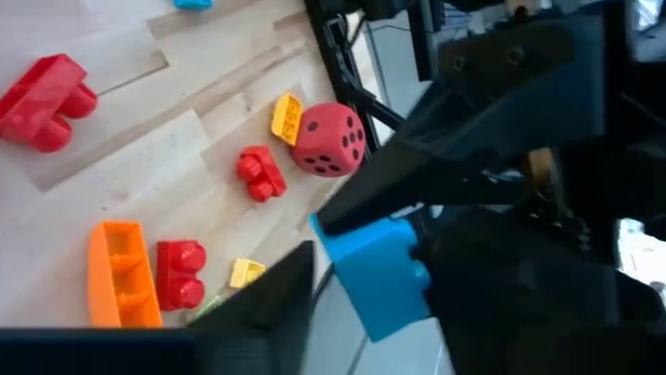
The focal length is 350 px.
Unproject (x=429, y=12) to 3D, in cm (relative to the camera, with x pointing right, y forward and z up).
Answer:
(24.3, 87.5, 43.8)

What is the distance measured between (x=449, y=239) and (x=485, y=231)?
0.015 meters

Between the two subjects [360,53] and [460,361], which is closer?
[460,361]

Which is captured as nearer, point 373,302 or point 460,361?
point 460,361

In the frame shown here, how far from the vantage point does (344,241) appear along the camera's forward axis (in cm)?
9.8

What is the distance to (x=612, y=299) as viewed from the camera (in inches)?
4.17

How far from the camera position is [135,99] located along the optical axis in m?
0.315

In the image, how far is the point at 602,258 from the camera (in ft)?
0.397

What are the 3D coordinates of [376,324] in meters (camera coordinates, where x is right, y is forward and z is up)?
(0.013, 0.103, -0.041)

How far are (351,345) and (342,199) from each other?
2.350m

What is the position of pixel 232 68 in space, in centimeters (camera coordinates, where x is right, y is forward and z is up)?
(-11.7, 41.3, 13.9)

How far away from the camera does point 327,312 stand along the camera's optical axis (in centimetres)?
199.5

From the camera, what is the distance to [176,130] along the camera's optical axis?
348 mm

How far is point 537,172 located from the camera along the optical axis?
12.6cm

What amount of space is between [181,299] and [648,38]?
343 millimetres

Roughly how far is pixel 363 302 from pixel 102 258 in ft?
0.809

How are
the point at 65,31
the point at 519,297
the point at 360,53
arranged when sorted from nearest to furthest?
the point at 519,297 < the point at 65,31 < the point at 360,53

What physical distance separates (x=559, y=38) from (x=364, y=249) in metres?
0.070

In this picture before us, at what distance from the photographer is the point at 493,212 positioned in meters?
0.143

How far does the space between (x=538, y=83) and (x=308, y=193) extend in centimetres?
45.5

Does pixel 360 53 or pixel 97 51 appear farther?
pixel 360 53

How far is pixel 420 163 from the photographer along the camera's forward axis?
0.097 m

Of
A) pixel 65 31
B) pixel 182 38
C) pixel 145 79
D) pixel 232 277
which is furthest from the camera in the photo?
pixel 232 277
